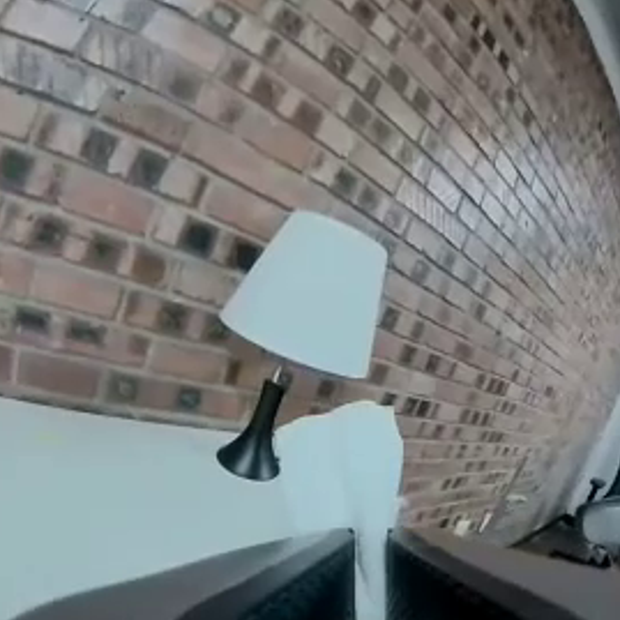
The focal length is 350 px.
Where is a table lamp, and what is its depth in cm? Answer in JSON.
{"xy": [310, 296], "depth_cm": 39.2}
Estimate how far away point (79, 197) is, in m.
0.350
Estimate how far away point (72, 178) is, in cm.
33.7
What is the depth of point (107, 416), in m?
0.449
